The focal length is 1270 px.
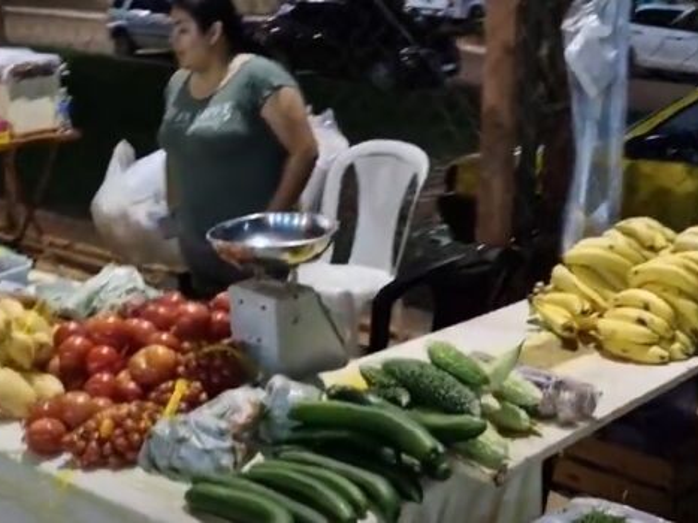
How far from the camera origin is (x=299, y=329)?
2.56m

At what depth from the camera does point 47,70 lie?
648cm

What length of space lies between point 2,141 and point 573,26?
11.4ft

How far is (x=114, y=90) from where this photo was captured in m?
10.9

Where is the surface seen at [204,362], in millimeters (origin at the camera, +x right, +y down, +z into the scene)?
(-289, 201, 2521)

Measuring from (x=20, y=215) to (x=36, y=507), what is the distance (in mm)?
5423

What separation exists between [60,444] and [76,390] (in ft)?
0.78

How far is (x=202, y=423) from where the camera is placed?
2260 millimetres

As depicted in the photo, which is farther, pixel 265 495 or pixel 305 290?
pixel 305 290

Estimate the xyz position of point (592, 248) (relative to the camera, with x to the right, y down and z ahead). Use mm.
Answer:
(643, -34, 3377)

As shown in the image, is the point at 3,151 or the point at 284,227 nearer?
the point at 284,227

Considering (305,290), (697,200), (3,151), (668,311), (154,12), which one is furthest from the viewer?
(154,12)

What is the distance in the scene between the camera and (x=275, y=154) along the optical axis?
382 centimetres

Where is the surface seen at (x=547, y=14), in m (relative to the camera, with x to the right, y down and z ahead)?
(0.64, -0.79, 4.09)

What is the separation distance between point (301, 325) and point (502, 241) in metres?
1.82

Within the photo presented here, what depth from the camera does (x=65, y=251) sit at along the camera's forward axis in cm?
724

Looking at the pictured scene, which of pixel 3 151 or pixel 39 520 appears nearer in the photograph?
pixel 39 520

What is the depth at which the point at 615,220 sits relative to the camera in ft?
13.6

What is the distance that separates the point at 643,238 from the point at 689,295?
34 cm

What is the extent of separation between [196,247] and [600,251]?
1242 mm

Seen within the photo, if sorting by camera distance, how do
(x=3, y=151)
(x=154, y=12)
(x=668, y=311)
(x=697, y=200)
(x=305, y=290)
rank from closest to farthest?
(x=305, y=290)
(x=668, y=311)
(x=697, y=200)
(x=3, y=151)
(x=154, y=12)

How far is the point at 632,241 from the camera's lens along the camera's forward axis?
3454 mm

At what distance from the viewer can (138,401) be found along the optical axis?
7.96ft
